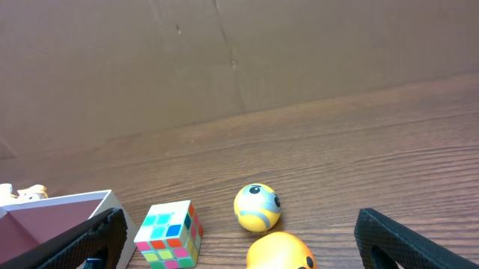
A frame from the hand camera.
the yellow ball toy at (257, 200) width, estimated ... 2.1 in
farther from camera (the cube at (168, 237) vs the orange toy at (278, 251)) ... the cube
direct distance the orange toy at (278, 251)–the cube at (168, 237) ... 4.8 in
